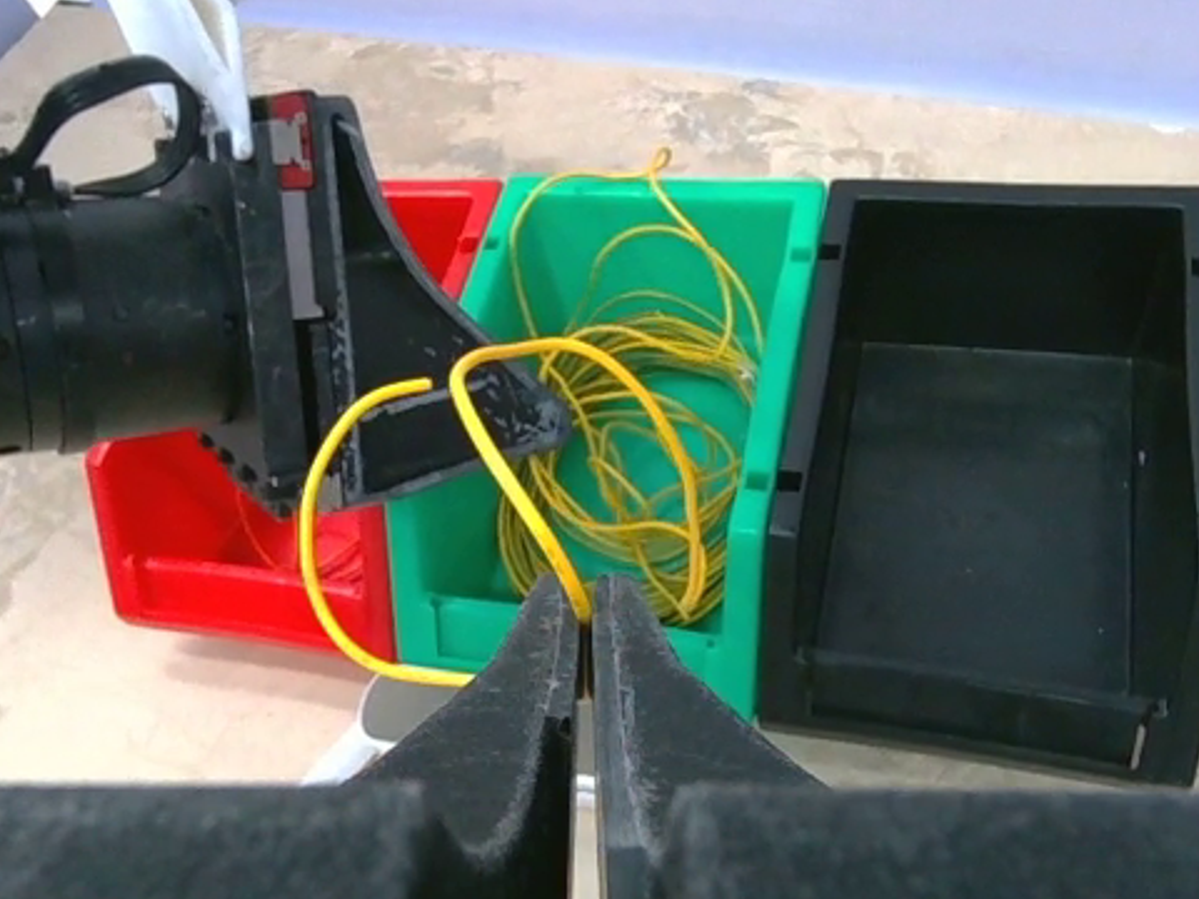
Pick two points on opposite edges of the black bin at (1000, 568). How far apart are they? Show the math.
True span ≈ 18.1 cm
Opposite edges: (975, 749), (1055, 188)
Apparent span = sqrt((1055 - 975)^2 + (749 - 188)^2) = 567 px
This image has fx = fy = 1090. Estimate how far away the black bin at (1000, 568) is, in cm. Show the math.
Distance from the camera = focal length * true span / apparent span = 1090 * 18.1 / 567 = 34.8 cm
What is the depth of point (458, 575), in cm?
37.4
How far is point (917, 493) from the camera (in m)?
0.389
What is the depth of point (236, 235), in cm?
23.6
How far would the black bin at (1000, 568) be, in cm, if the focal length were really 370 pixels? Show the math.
Distance from the camera = focal length * true span / apparent span = 370 * 18.1 / 567 = 11.8 cm
